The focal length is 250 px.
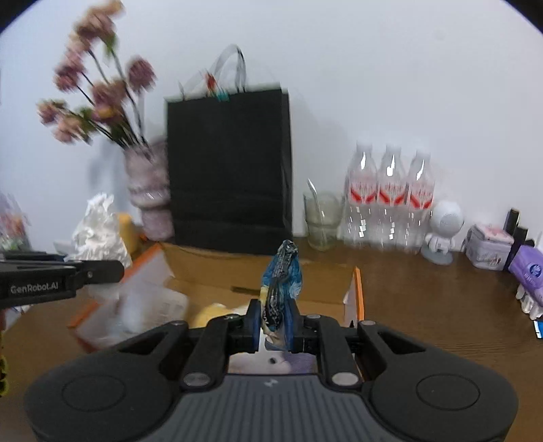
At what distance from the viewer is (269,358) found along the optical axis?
230 millimetres

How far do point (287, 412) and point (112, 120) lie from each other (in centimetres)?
55.1

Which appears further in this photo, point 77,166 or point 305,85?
point 77,166

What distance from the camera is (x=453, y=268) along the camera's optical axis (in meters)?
0.45

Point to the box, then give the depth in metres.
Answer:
(356, 289), 0.304 metres

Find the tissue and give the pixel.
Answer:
(98, 231)

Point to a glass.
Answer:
[321, 221]

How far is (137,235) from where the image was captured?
61.3cm

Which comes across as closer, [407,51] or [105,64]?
[407,51]

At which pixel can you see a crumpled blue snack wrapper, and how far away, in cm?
[282, 275], 13.8 cm

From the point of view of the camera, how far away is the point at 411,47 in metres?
0.34

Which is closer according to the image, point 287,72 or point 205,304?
point 205,304

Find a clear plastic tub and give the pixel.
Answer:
[149, 313]

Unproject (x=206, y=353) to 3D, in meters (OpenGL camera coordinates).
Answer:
(-0.020, -0.032, -0.068)

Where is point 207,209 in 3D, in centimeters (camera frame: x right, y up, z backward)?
(-14.0, 7.1, -50.6)

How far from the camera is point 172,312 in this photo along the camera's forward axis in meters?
0.30

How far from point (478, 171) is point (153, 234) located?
808mm

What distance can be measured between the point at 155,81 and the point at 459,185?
79.2 centimetres

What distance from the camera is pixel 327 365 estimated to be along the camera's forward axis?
0.204ft

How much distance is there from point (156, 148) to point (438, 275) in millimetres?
662

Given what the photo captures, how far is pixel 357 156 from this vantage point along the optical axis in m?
0.47

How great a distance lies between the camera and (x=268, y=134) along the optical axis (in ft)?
1.34
